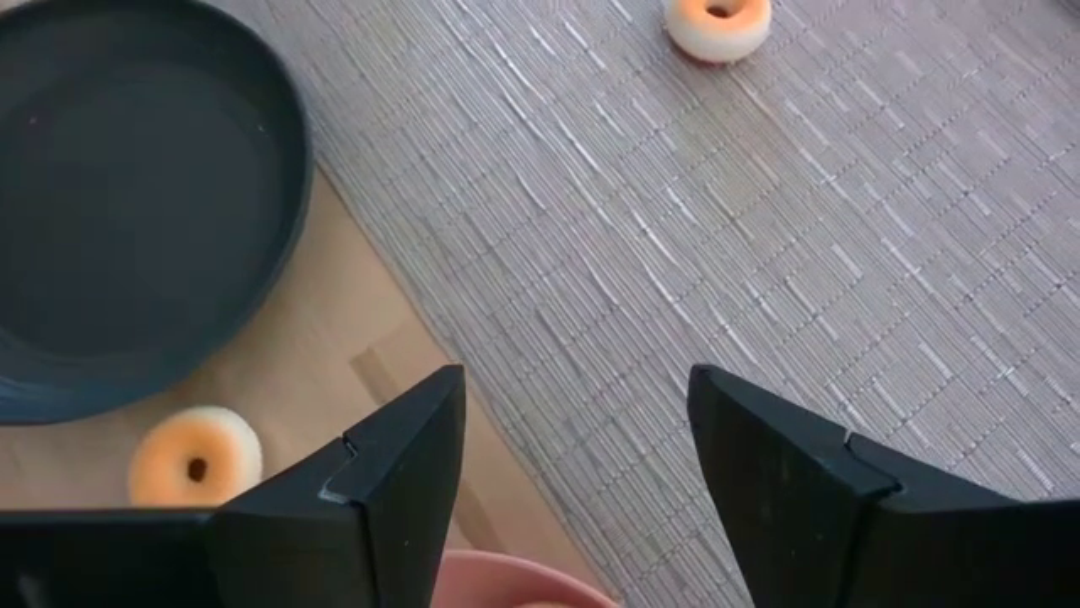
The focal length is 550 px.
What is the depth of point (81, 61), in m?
0.256
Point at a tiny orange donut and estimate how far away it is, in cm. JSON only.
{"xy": [196, 461], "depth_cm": 21.3}
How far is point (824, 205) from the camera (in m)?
0.249
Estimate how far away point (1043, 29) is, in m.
0.273
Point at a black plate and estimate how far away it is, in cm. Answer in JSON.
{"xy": [156, 149], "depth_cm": 25.0}
